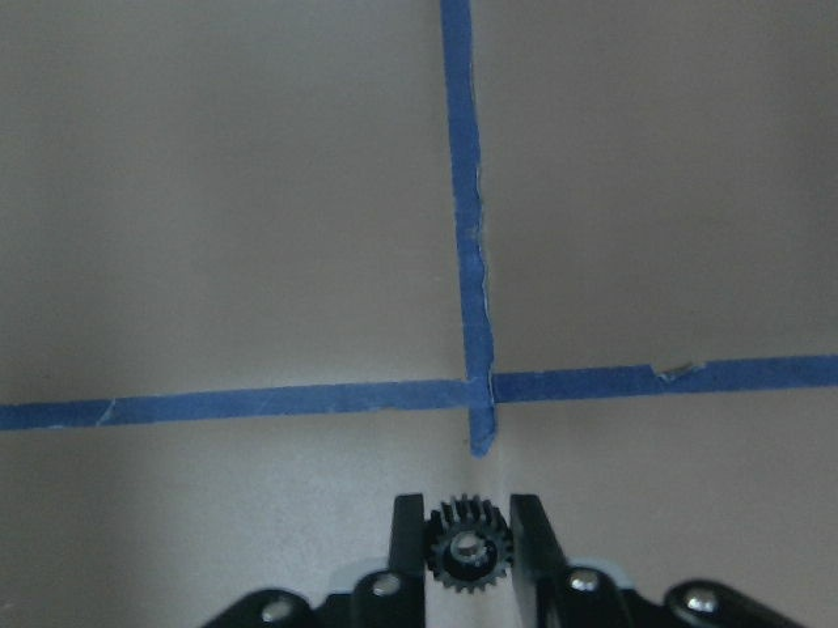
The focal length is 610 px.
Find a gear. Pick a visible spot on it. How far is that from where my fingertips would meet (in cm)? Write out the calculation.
Where the fingertips would meet: at (466, 533), depth ≈ 16.0 cm
Gear: at (466, 533), depth ≈ 15.6 cm
Ahead = object depth - fingertip depth = 15.6 - 16.0 = -0.4 cm
Right of the fingertips ≈ 0.0 cm
Down from the fingertips ≈ -0.1 cm
Straight-line distance = sqrt(ahead^2 + right^2 + down^2) = sqrt((-0.4)^2 + 0.0^2 + (-0.1)^2) = 0.4 cm
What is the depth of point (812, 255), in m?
0.187
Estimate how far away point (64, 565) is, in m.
0.231
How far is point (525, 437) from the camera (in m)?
0.202
